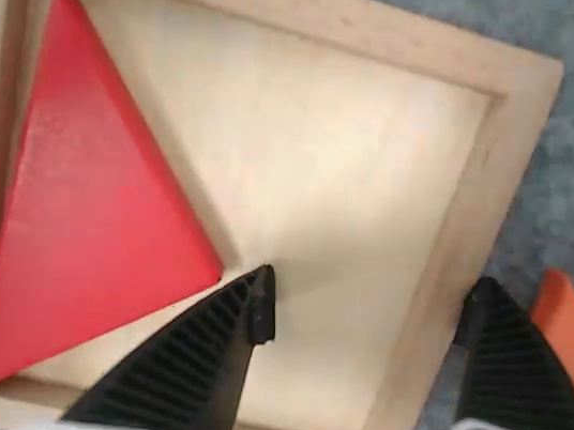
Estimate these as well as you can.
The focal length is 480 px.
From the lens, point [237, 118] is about 11.7 cm away.
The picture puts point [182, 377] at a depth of 9.0 cm.
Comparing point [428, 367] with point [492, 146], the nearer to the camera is point [492, 146].
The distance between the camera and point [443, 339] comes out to 13.0 cm.
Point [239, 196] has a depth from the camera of 12.4 cm.
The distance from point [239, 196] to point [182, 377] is 4.9 cm.
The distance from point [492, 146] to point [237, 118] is 6.0 cm.
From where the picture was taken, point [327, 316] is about 13.5 cm away.
